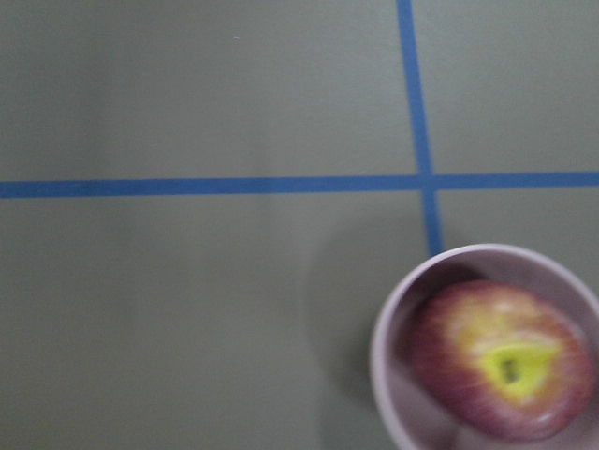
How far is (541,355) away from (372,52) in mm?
198

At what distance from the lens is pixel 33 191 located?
0.252 m

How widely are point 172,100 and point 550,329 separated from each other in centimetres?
24.4

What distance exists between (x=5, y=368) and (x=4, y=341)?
0.049ft

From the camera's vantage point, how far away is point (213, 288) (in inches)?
9.82

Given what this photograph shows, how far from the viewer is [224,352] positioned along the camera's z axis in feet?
0.805

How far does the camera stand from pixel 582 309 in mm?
231

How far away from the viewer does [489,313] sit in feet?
0.719

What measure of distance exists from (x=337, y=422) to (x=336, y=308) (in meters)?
0.063

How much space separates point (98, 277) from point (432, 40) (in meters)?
0.251

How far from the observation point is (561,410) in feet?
0.685

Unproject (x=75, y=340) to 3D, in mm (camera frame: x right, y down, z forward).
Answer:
(-126, 64, 244)

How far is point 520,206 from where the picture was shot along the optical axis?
0.881ft

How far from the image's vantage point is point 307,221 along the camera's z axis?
0.847 feet

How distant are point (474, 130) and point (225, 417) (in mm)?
227

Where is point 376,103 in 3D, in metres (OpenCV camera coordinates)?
(0.048, -0.077, 0.271)

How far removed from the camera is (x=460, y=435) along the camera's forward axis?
226mm

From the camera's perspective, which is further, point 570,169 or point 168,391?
point 570,169

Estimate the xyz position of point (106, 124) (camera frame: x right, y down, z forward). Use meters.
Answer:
(-0.116, -0.061, 0.260)

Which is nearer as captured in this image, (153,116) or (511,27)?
(153,116)

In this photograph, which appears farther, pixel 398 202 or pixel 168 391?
pixel 398 202
